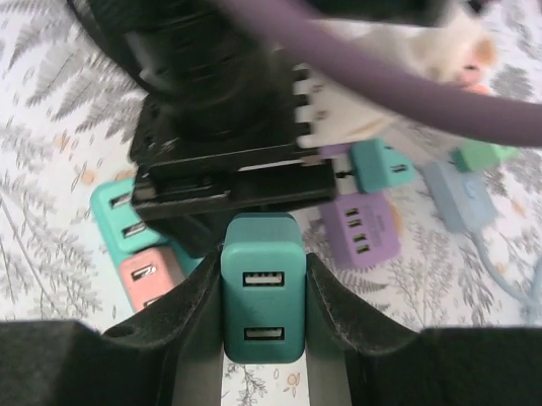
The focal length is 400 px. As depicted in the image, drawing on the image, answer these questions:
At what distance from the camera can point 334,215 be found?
0.33 meters

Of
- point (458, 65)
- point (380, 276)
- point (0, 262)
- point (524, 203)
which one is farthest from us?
point (524, 203)

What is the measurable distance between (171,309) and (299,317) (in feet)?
0.09

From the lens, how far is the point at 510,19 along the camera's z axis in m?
0.48

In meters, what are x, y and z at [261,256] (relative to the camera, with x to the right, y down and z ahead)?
(-0.003, 0.016, 0.119)

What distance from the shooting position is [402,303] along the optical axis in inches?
14.23

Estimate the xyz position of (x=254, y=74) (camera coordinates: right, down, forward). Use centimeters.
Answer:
(-0.7, -5.3, 16.5)

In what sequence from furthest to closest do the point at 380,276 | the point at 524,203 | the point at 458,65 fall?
the point at 524,203, the point at 380,276, the point at 458,65

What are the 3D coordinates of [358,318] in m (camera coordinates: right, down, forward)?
(0.019, 0.025, 0.084)

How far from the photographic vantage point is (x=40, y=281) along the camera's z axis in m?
0.27

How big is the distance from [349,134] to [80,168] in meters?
0.21

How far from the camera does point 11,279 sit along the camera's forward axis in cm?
26.5

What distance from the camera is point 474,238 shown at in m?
0.39

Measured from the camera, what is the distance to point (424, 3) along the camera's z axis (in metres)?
0.10

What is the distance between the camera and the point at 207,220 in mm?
225

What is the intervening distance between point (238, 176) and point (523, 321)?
0.37 m

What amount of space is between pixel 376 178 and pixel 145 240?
0.17m

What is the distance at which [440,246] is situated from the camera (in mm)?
387

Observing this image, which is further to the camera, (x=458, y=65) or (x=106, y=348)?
(x=458, y=65)

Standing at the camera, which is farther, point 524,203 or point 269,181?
point 524,203

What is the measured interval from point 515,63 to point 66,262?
0.52 metres

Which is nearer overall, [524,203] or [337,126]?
[337,126]

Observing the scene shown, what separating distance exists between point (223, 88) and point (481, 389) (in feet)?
0.49
